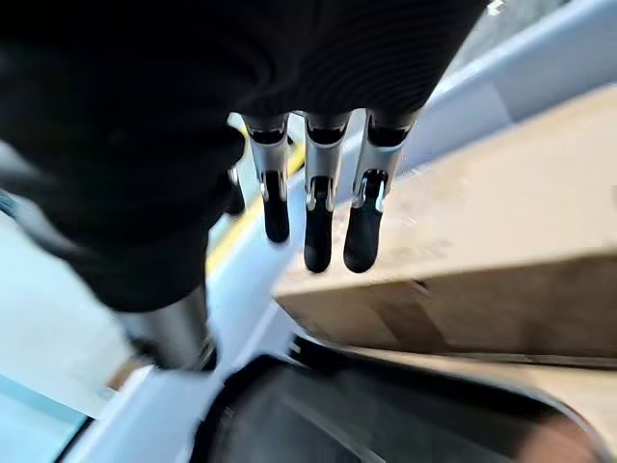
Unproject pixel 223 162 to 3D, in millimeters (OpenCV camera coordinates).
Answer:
(-16, -19, 69)

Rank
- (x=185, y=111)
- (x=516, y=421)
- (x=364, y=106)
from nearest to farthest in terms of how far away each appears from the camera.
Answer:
(x=185, y=111)
(x=364, y=106)
(x=516, y=421)

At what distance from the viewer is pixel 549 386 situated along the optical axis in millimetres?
139

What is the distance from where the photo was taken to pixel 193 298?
0.11 metres

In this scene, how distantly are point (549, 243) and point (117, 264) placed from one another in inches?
6.13

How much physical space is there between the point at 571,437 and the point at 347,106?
0.13 m

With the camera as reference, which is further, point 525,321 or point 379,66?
point 525,321

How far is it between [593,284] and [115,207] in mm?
165

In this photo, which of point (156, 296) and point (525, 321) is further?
point (525, 321)

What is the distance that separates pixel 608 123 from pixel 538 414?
0.14 meters

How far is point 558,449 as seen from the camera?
10.2 centimetres

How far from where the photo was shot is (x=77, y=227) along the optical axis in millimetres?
65

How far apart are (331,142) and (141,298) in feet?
0.30

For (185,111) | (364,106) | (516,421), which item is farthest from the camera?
(516,421)

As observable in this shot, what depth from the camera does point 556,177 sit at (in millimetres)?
145

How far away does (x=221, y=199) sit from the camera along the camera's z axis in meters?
0.08

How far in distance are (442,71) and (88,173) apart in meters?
0.08

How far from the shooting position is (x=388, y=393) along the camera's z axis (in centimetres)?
15.7

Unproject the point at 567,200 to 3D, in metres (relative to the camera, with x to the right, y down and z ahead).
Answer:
(0.119, -0.020, 0.132)

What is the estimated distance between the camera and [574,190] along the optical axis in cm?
13.3

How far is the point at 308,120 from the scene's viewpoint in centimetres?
11.3

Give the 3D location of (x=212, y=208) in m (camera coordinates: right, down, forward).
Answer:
(-0.020, -0.009, 0.076)

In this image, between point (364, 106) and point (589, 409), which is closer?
point (364, 106)
